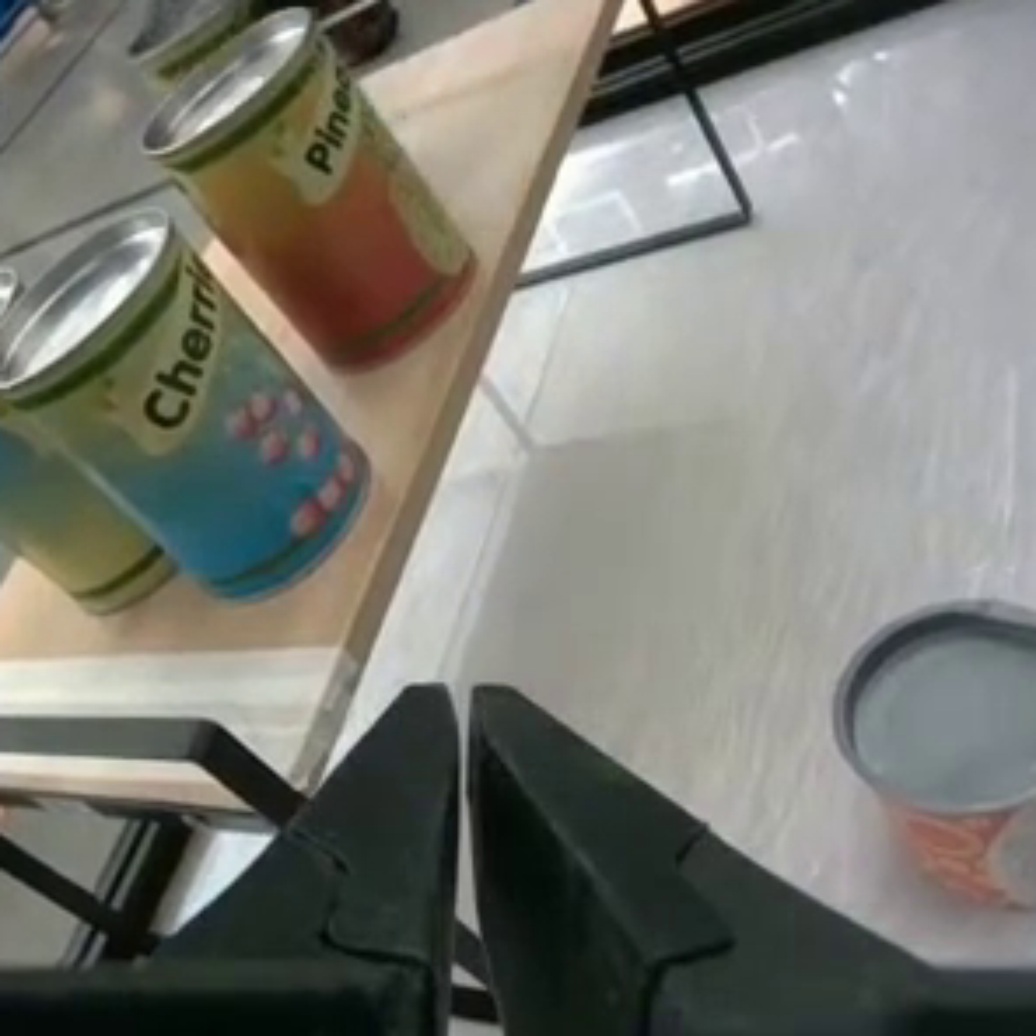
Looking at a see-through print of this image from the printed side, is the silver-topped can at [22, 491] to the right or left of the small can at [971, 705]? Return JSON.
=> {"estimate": "left"}
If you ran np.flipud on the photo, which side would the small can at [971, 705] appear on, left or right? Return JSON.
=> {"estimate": "right"}
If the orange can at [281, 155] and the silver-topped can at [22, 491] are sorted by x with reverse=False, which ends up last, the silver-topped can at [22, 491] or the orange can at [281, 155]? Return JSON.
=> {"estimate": "the orange can"}
